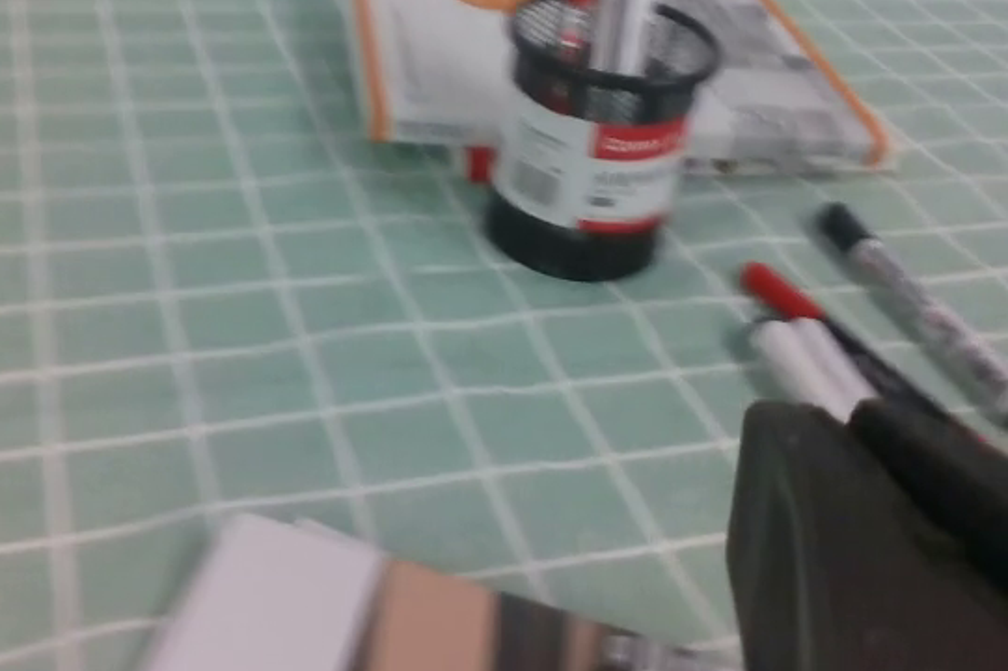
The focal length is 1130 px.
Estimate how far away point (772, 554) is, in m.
0.101
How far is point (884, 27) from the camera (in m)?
0.797
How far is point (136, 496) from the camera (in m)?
0.377
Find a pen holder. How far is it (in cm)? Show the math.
Position in the image: (591, 144)
Opposite edges: (504, 128), (682, 151)
Size in pixels = sqrt((682 - 504)^2 + (151 - 128)^2) = 179 px
Actual size ≈ 7.5 cm
Distance = focal length * actual size / size in pixels = 1130 * 7.5 / 179 = 47.3 cm
